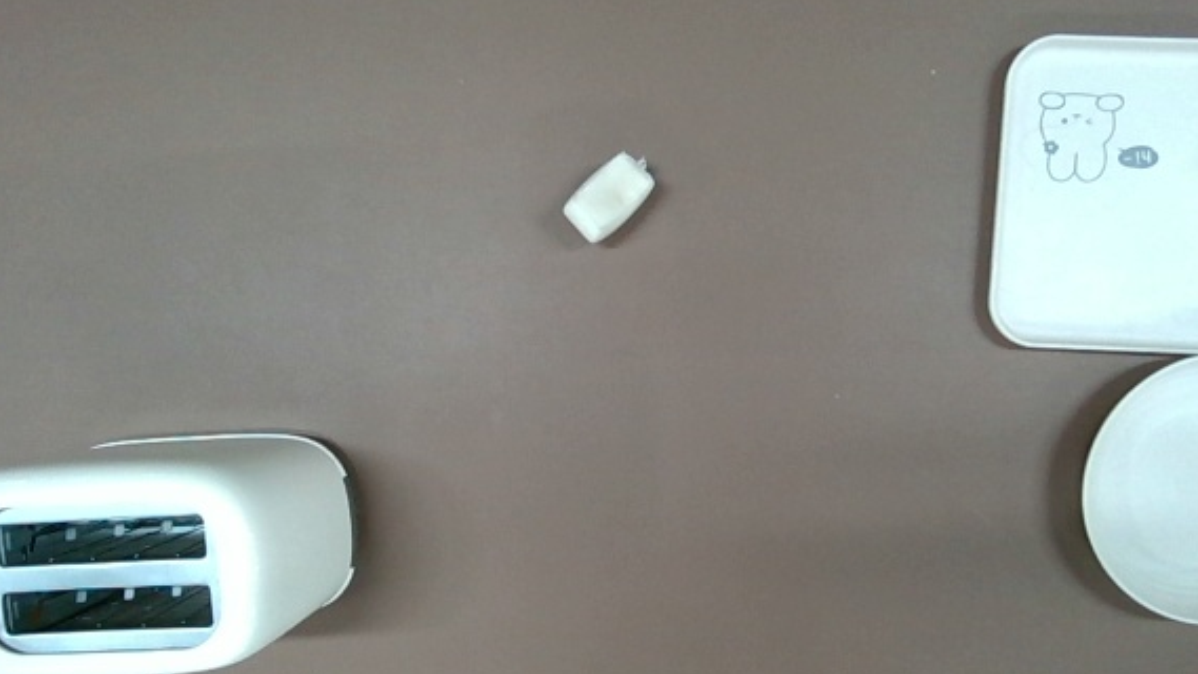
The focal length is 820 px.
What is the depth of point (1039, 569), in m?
0.617
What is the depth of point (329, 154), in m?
0.611
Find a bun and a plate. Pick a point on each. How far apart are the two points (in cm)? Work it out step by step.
Bun: pixel (609, 199), depth: about 58.4 cm
Plate: pixel (1196, 514), depth: about 60.7 cm
Difference across the image: about 49.7 cm
Depth difference = 60.7 - 58.4 = 2.3 cm
Straight-line distance = sqrt(difference across the image^2 + depth difference^2) = sqrt(49.7^2 + 2.3^2) = 49.8 cm
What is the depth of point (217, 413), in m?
0.629
